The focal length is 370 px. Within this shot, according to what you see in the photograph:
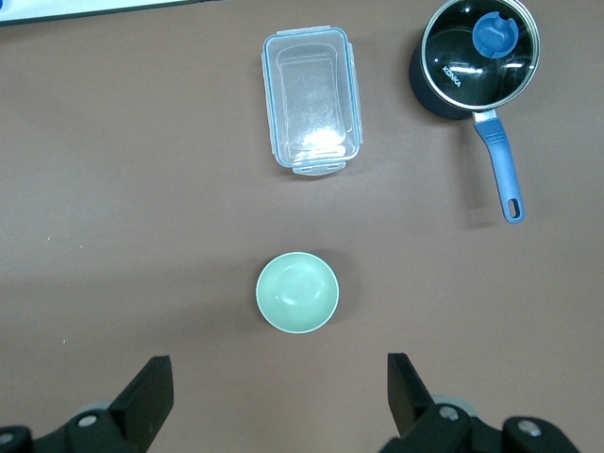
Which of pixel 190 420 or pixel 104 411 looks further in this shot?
pixel 190 420

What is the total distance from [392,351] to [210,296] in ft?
1.088

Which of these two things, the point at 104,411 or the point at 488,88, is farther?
the point at 488,88

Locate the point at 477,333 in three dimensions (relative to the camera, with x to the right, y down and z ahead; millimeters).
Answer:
(301, 184, 632)

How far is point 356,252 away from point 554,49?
0.472m

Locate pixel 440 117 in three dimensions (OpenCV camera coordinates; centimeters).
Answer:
(23.0, -18.7, 61.4)

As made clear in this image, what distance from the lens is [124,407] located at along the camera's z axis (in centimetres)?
11.3

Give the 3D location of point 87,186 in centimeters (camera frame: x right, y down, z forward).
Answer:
(-38.0, -7.3, 63.4)

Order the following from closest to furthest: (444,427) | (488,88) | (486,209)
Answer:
1. (444,427)
2. (488,88)
3. (486,209)

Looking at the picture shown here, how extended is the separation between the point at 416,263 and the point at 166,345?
0.463 m

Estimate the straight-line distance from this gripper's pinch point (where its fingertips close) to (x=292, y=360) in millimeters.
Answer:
510

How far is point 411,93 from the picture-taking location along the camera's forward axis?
0.613 m

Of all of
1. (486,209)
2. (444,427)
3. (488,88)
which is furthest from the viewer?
(486,209)

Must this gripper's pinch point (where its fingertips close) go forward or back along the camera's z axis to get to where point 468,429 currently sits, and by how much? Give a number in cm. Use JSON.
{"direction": "back", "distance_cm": 6.7}

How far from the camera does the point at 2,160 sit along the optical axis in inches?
24.97

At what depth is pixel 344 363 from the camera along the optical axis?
64.1cm

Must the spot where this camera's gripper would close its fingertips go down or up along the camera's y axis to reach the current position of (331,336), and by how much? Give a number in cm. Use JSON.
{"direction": "down", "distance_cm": 13.0}

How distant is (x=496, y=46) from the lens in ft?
1.627

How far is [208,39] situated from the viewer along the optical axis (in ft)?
2.019

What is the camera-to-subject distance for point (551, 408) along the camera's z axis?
2.082ft

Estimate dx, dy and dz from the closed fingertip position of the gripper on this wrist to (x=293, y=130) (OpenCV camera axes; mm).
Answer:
(-6, -214, 415)

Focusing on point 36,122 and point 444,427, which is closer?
point 444,427

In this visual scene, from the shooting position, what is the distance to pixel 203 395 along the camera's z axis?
0.648 m

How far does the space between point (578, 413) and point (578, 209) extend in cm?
35.8

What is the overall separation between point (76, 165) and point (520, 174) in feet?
2.509

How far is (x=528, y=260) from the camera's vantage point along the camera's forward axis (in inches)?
24.55

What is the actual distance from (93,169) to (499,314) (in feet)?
2.461
